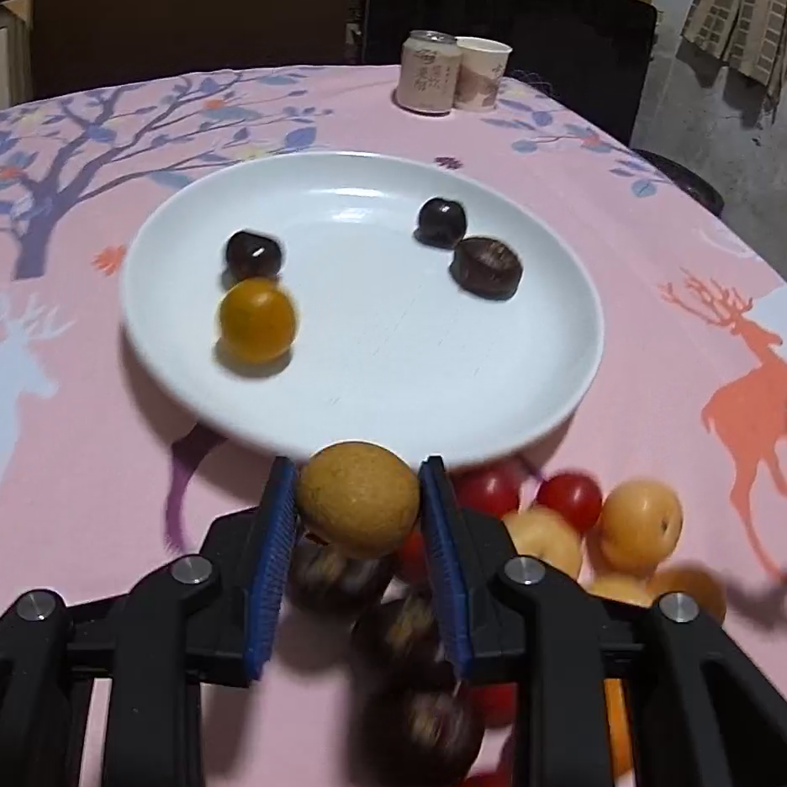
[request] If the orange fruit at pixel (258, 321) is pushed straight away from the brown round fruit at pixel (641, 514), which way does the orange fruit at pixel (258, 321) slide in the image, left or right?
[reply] left
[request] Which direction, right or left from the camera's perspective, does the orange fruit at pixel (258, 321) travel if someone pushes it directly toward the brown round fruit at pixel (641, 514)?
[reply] right
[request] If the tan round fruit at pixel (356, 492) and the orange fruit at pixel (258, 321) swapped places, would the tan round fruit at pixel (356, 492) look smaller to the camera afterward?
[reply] yes
